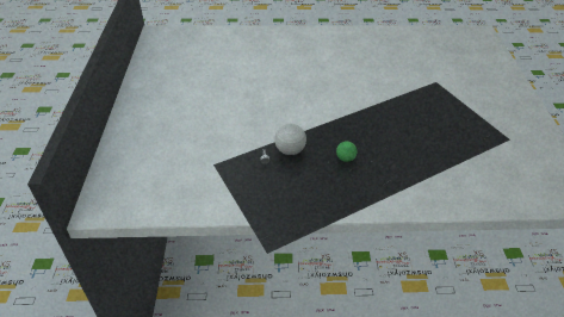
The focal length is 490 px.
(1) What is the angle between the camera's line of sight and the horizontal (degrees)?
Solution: 46°
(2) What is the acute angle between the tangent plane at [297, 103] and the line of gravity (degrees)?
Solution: 90°
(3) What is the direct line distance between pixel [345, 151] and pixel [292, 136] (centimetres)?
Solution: 11.2 cm
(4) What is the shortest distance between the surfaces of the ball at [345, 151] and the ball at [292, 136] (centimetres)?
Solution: 6.6 cm
